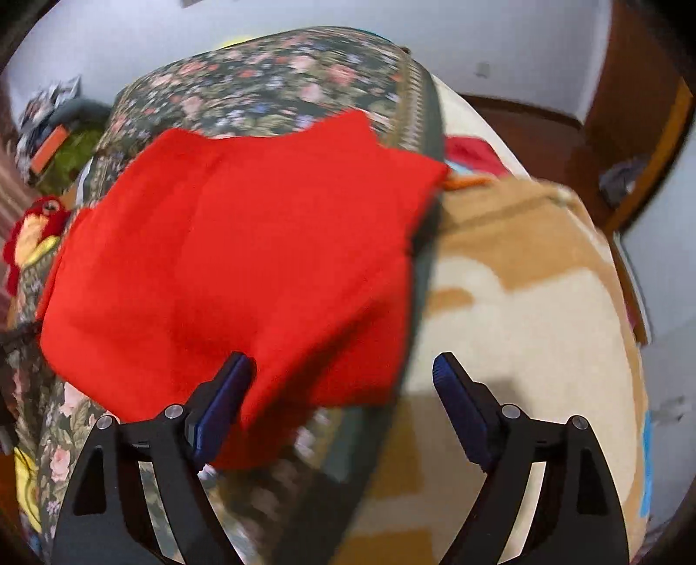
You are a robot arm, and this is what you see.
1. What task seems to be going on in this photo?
The gripper seems to be handling or folding a red cloth on a bed.
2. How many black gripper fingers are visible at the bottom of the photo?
Two
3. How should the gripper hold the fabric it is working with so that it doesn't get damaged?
Pinch an edge gently
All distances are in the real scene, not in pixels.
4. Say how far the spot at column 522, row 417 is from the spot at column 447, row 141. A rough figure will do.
Roughly 12 inches.
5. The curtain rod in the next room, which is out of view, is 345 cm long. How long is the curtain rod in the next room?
The curtain rod is 345 cm long.
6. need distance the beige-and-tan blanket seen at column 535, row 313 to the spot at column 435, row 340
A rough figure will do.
Roughly 3 inches.
